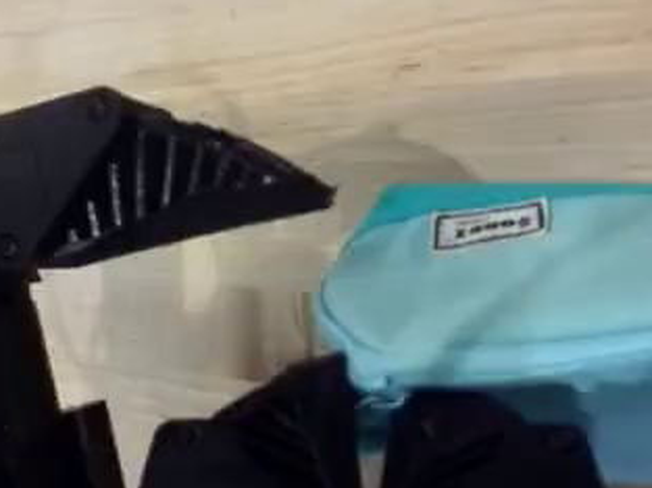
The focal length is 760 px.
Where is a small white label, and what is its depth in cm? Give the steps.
Pixel: (517, 220)
Edges: (434, 233), (547, 216)
Span in pixels = √((547 − 434)² + (233 − 216)²) = 114 px
True span ≈ 3.3 cm
Distance = focal length × true span / span in pixels = 760 × 3.3 / 114 = 22.0 cm
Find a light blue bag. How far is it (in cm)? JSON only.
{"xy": [592, 288], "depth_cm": 19.6}
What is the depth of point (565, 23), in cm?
29.4
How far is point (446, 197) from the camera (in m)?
0.237
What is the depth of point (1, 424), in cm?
21.1
